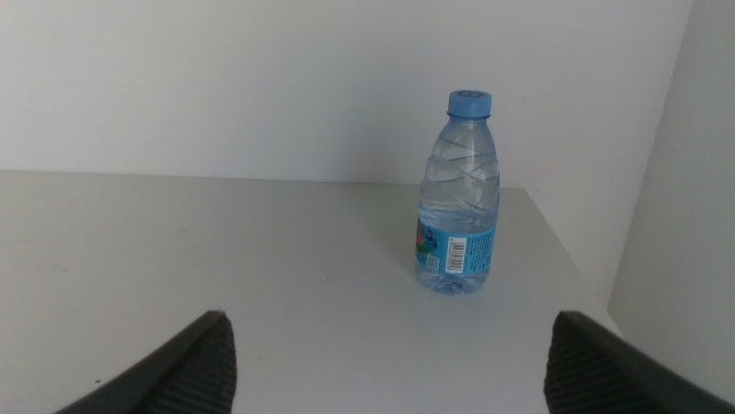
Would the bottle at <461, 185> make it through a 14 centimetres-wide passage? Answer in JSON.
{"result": true}
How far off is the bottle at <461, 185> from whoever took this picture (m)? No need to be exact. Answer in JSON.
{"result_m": 0.40}
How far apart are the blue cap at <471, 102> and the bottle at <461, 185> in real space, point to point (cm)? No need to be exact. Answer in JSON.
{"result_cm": 6}
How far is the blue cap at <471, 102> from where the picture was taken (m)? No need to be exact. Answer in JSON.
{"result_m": 0.38}
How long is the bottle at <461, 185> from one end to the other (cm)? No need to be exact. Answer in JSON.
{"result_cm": 17}
